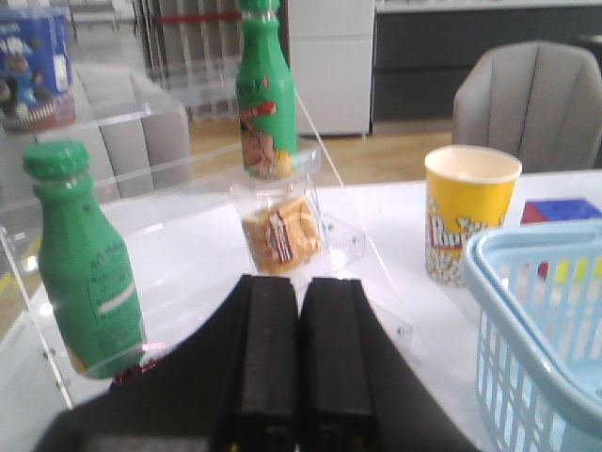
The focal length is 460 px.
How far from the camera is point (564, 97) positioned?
1581 mm

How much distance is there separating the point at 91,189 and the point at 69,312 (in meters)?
0.099

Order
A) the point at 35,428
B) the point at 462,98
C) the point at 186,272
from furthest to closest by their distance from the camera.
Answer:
the point at 462,98
the point at 186,272
the point at 35,428

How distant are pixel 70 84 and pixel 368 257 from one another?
0.481m

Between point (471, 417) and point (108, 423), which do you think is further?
point (471, 417)

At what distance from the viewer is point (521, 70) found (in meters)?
1.642

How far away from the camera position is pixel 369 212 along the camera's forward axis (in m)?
0.870

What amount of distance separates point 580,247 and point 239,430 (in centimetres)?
45.6

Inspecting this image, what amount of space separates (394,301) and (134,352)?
365 millimetres

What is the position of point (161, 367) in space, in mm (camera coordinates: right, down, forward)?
(-23, 26, 75)

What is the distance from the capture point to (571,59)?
5.084 ft

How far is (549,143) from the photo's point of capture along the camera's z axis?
64.81 inches

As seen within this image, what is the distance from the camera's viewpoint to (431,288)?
2.169 feet

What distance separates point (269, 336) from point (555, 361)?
10.76 inches

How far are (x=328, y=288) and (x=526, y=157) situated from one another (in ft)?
5.998

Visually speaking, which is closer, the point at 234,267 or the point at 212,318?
the point at 212,318

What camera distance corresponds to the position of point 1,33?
384 millimetres

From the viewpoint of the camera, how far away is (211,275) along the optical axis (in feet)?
2.315

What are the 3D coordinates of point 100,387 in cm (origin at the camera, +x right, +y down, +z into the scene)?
(-17.6, 15.9, 40.5)

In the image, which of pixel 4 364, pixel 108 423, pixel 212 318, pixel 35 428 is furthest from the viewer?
pixel 4 364

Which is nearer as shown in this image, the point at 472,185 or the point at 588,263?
the point at 588,263

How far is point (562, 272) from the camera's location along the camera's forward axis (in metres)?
0.447

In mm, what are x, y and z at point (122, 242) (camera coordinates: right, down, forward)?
(-148, 31, 383)
